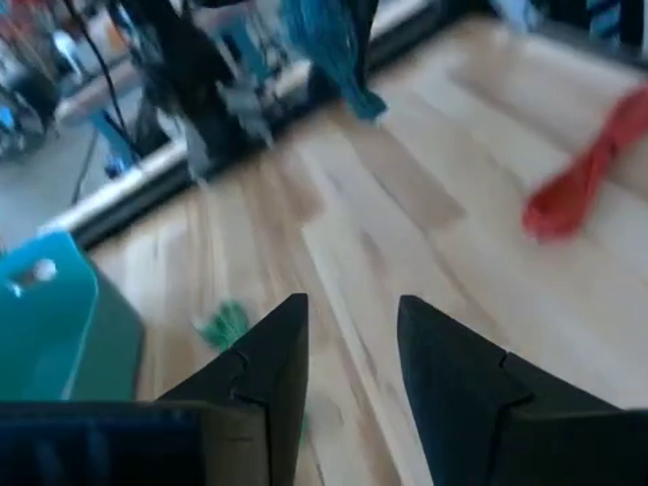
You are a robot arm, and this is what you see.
**Question:** Find the real distance, not the image one, between pixel (513, 303) and pixel (415, 380). Give it in m. Just the number.
**Answer:** 0.223

**Question:** What distance is pixel (216, 331) from the camera at? Give it in m. Just the number.
**Answer:** 0.384

**Question:** between pixel (208, 161) and pixel (328, 205) which is further from camera
**Answer:** pixel (208, 161)

**Question:** What's the range from the camera to pixel (415, 380)? Give it in m. Just the number.
**Answer:** 0.091

**Question:** Estimate the distance between the camera and pixel (38, 312). Give it in m. Just the number.
**Answer:** 0.459

**Question:** How much distance separates the camera from pixel (348, 409)? Give it in m. Just the number.
**Answer:** 0.290

**Question:** Give me the depth of pixel (513, 303). Give it in m. Just the number.
**Answer:** 0.287

